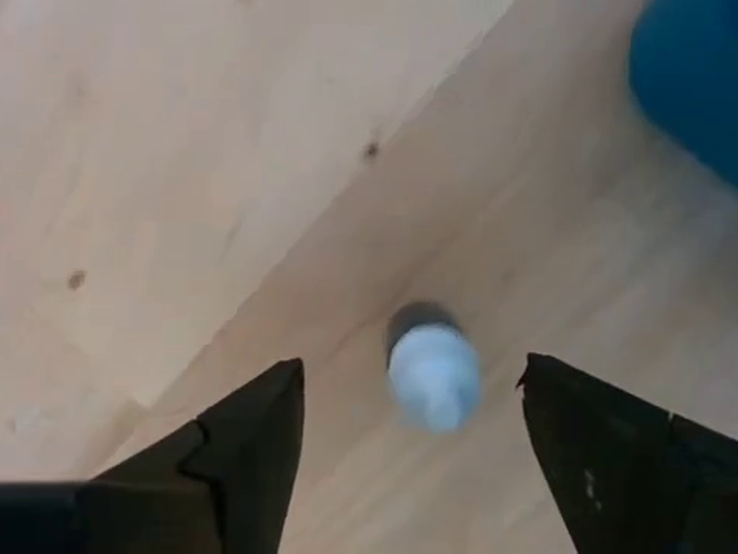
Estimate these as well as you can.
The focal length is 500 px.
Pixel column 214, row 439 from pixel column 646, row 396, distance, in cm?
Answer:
10.7 cm
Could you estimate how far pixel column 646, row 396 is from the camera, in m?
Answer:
0.124 m
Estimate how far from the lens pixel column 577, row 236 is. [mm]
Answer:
119 mm
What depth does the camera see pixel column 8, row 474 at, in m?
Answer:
0.132 m
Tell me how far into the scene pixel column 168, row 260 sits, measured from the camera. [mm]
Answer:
123 mm
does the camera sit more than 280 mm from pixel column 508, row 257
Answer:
no
